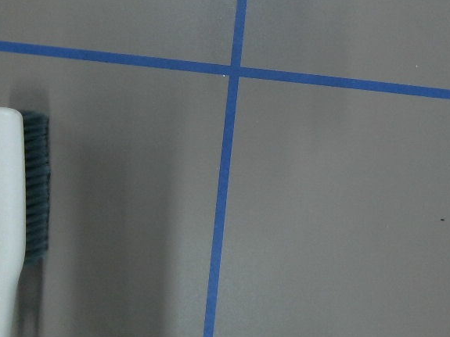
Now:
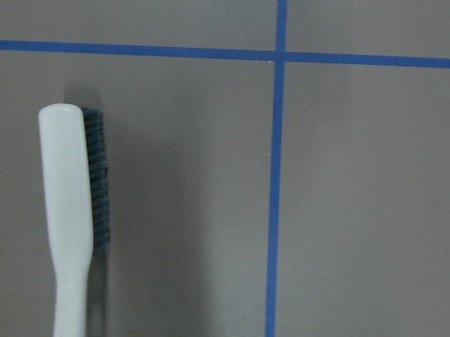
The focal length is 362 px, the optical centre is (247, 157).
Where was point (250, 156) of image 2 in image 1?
[198, 170]
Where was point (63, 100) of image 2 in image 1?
[8, 102]
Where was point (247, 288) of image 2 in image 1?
[188, 303]
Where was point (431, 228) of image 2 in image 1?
[374, 250]
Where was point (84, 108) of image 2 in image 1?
[27, 112]
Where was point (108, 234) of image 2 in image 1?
[46, 242]
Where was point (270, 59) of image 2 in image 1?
[224, 73]
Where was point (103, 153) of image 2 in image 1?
[47, 159]
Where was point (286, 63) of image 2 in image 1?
[241, 78]
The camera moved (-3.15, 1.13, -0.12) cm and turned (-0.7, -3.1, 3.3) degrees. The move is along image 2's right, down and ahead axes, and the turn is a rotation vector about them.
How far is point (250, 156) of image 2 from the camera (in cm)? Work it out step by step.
In image 1: (198, 170)
Lens distortion: small
Corrected for the turn = (198, 170) rotated by (0.7, 3.1, -3.3) degrees = (219, 168)
Shift in x = 219 - 250 = -31 px
Pixels from centre = 219 - 247 = -28 px
Depth = (focal length * move right - pixels from centre * move ahead) / shift = (362 * (-3.15) - (-28) * (-0.12)) / (-31) = (-1140.3 - 3.36) / (-31) = -1143.66 / (-31) = 36.9 cm
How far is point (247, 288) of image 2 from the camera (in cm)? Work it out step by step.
In image 1: (188, 303)
Lens distortion: small
Corrected for the turn = (188, 303) rotated by (0.7, 3.1, -3.3) degrees = (216, 299)
Shift in x = 216 - 247 = -31 px
Pixels from centre = 216 - 247 = -31 px
Depth = (focal length * move right - pixels from centre * move ahead) / shift = (362 * (-3.15) - (-31) * (-0.12)) / (-31) = (-1140.3 - 3.72) / (-31) = -1144.02 / (-31) = 36.9 cm
